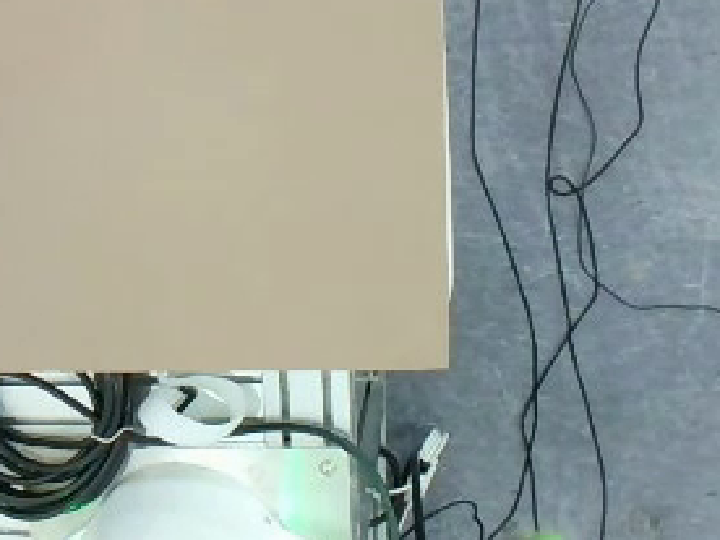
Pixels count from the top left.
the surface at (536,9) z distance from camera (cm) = 130
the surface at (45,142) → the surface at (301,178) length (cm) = 14
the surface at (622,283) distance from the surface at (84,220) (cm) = 101
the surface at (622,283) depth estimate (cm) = 135
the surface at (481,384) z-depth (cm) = 138
